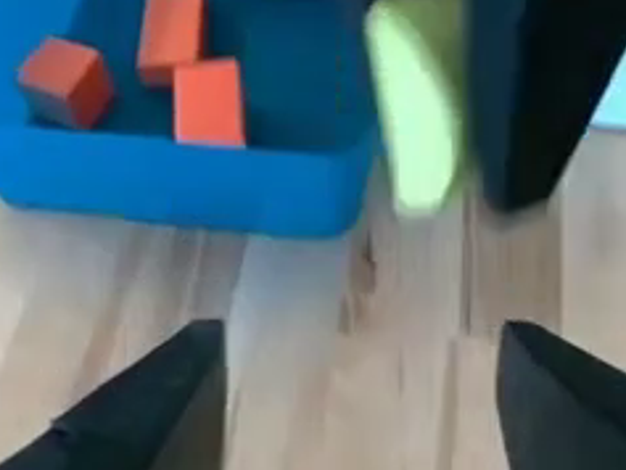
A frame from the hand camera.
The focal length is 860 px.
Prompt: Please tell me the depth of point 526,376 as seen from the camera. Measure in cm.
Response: Around 9.5 cm.

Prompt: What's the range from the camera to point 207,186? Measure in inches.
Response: Close to 13.3 in.

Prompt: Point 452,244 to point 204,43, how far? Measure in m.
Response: It comes to 0.163 m.

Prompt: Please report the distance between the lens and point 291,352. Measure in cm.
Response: About 34.0 cm.

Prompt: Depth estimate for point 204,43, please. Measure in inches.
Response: About 16.8 in.

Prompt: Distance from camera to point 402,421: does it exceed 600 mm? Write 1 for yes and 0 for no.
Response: 0

